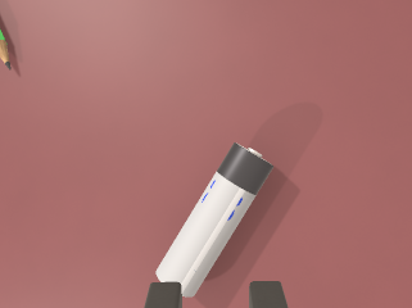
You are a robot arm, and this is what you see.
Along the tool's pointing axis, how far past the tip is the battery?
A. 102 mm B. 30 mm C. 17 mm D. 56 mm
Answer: D.
